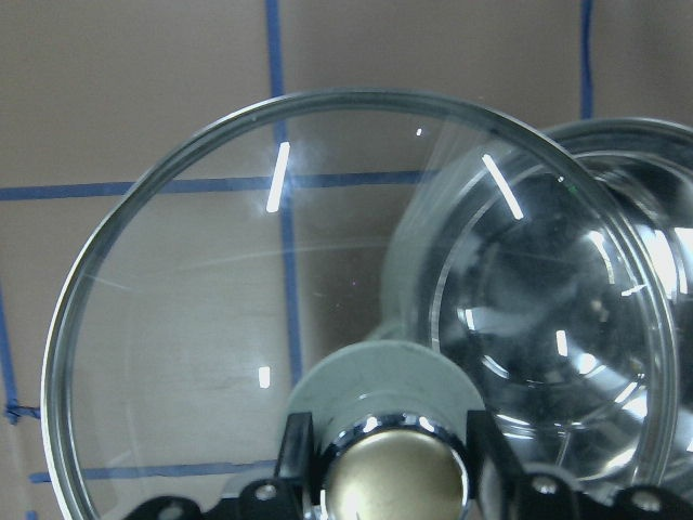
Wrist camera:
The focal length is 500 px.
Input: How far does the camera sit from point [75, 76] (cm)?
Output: The depth is 39.1 centimetres.
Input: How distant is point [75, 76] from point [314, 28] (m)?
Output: Just about 0.190 metres.
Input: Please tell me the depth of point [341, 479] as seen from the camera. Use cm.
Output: About 14.1 centimetres.
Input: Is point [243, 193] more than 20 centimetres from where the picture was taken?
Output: Yes.
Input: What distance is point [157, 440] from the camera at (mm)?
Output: I'd estimate 428 millimetres.
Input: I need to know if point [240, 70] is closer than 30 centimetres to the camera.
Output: No.
